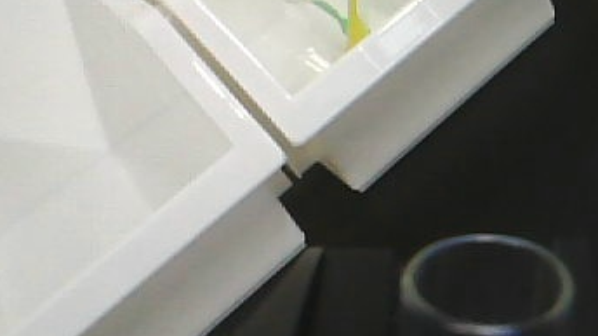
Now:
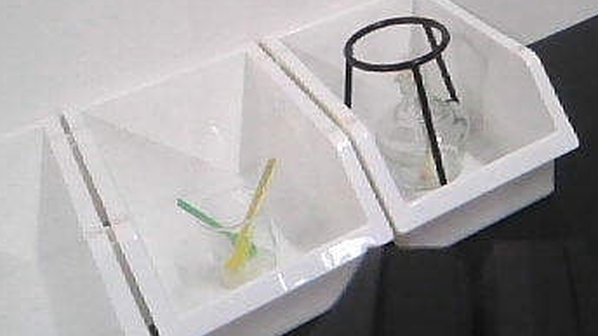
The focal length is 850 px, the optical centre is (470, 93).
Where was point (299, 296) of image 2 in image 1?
[458, 44]
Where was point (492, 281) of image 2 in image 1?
on the gripper
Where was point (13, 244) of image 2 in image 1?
[69, 128]
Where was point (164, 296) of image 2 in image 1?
[264, 69]
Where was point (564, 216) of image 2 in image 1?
out of view
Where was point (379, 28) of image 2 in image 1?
out of view
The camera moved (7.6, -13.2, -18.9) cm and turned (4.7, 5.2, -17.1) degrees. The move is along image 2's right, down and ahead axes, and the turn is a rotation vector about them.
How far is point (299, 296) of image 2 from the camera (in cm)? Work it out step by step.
Match in image 1: (458, 44)
Lens distortion: small
Without the rotation = (458, 44) rotated by (-4.7, -5.2, 17.1) degrees = (386, 100)
Disparity in y = 100 - 296 = -196 px
Pixels from centre = 100 - 93 = 7 px
Depth = (focal length * move down - pixels from centre * move ahead) / disparity = (850 * (-13.2) - 7 * (-18.9)) / (-196) = (-11220 - (-132.3)) / (-196) = -11087.7 / (-196) = 56.6 cm
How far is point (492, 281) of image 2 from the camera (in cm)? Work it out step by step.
Match in image 1: it moves with the camera, so can't triangulate
Depth by eye ≈ 11.0 cm
